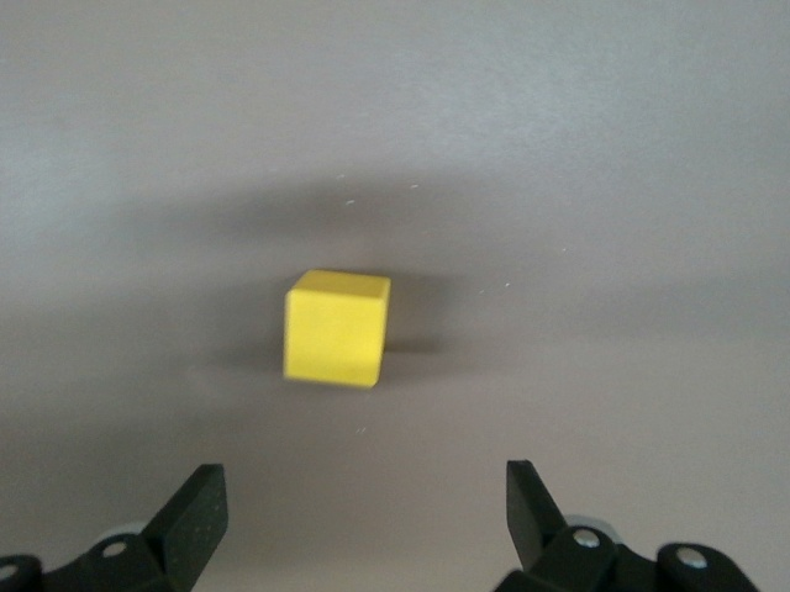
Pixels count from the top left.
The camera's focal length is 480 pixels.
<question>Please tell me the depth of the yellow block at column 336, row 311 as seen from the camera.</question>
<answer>Depth: 0.259 metres.</answer>
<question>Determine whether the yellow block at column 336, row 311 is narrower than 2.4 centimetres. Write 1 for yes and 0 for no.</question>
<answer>0</answer>
